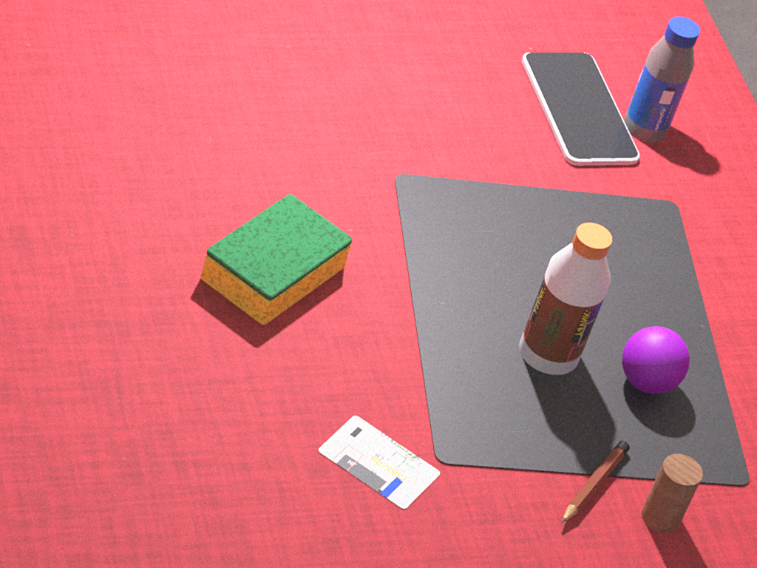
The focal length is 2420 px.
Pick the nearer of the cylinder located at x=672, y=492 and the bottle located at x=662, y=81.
cylinder
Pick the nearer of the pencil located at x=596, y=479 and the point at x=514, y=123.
pencil located at x=596, y=479
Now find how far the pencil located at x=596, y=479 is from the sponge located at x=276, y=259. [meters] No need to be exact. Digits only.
0.3
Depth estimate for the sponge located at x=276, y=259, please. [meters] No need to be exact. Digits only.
2.0
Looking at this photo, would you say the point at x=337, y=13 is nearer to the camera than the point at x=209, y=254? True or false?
False
